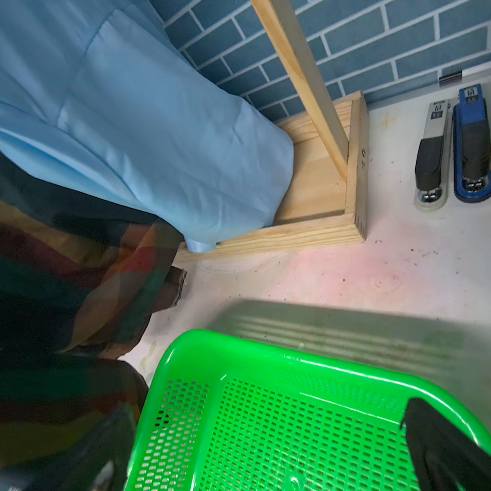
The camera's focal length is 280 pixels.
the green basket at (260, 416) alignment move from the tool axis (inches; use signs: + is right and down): (+0, +10)
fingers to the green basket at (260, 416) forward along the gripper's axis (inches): 7
